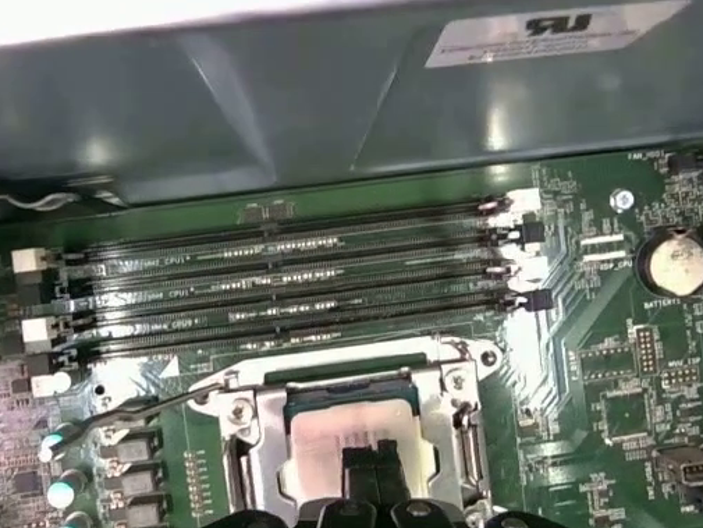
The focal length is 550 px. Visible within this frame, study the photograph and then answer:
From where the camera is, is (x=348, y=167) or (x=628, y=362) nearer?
(x=348, y=167)

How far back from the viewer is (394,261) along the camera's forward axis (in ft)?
0.588

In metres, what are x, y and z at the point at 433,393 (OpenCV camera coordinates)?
(0.026, 0.041, 0.176)

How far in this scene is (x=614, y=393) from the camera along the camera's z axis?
188 millimetres

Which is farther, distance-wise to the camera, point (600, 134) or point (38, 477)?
point (38, 477)

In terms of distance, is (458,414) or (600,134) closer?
(600,134)

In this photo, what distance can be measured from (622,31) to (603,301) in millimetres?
131

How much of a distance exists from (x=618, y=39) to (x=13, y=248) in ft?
0.575

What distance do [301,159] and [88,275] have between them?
3.24 inches

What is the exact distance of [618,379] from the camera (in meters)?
0.188

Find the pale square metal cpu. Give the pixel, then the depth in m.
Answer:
(316, 449), 0.173 m

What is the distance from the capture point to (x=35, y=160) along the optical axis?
4.57 inches

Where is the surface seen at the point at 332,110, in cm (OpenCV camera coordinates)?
(-0.3, -2.7, 9.7)

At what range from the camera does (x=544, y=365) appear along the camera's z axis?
0.186 meters

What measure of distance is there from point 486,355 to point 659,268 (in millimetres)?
63

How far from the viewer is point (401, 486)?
13.0 centimetres

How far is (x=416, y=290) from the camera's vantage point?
0.180m

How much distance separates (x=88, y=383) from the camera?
0.573 feet
